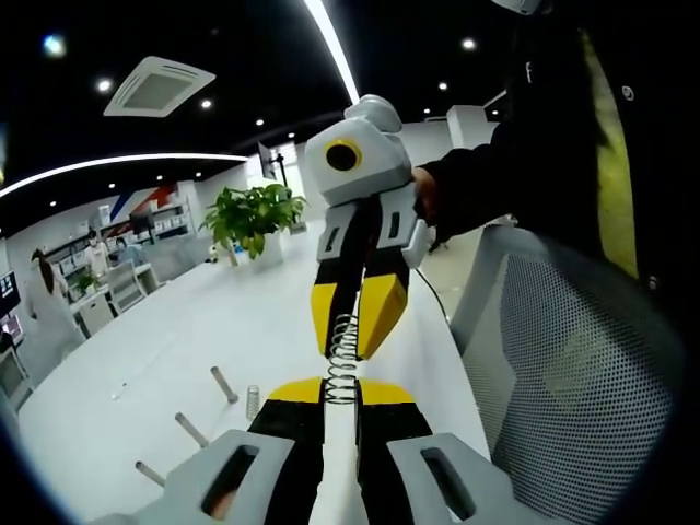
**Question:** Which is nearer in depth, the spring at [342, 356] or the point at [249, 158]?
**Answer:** Closer: the spring at [342, 356]

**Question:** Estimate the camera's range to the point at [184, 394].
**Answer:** Somewhere near 10.1 inches.

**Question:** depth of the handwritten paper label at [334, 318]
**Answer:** I can't spot any handwritten paper label.

